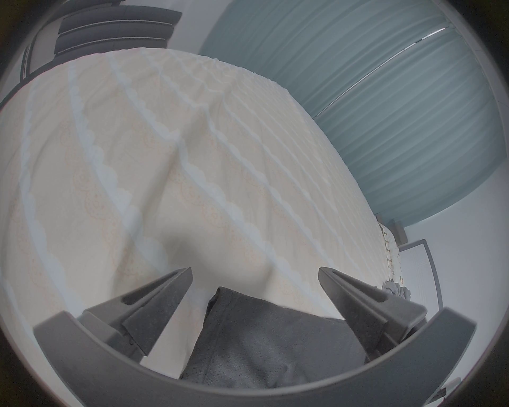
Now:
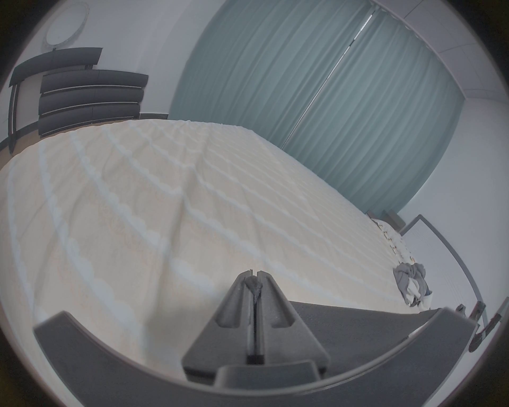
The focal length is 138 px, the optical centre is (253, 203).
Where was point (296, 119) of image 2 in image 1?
[338, 93]
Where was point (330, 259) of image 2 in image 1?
[336, 262]
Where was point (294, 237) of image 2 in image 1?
[308, 229]
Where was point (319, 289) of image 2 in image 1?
[317, 297]
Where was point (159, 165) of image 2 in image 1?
[161, 99]
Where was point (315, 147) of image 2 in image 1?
[348, 130]
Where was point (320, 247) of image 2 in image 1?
[330, 246]
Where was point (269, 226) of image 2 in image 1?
[284, 209]
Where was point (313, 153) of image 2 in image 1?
[345, 135]
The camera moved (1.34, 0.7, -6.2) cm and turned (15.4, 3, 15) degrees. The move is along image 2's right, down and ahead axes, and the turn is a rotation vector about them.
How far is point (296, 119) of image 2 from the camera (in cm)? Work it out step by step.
Match in image 1: (338, 93)
Lens distortion: too large to triangulate
Estimated depth: about 119.0 cm
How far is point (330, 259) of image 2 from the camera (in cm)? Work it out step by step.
Match in image 1: (336, 262)
Lens distortion: too large to triangulate
Estimated depth: about 28.0 cm
